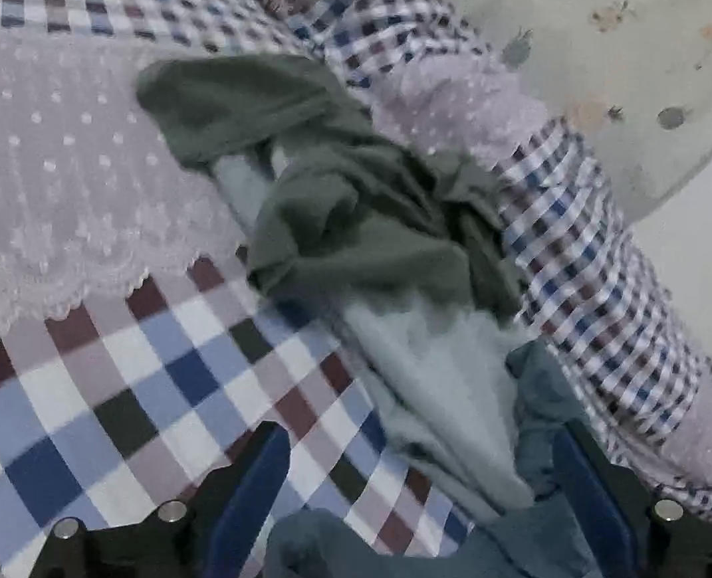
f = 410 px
Give an estimate of the distance between pixel (524, 511) and the olive garment near (360, 217).
A. 38 cm B. 26 cm
-> B.
i need the depth for the olive garment near (360, 217)
A. 42 cm B. 20 cm C. 29 cm
-> C.
How far does pixel (397, 51) sit from the bed near (94, 423)?
A. 162 cm B. 41 cm C. 65 cm D. 103 cm
-> C.
Compute the depth of pixel (561, 133) in camera coordinates.
A. 133 cm B. 66 cm
-> B.
From the camera, how far is the bed near (94, 423)?
A. 23 cm B. 41 cm C. 13 cm
-> C.
